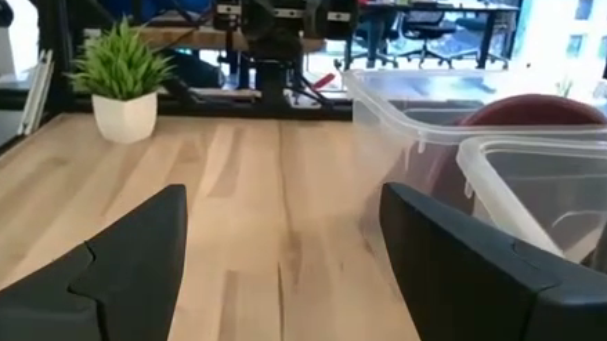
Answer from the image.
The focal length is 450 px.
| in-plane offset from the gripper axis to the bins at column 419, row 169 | right: 10cm, down: 8cm |
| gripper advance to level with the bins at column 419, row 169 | 19cm |
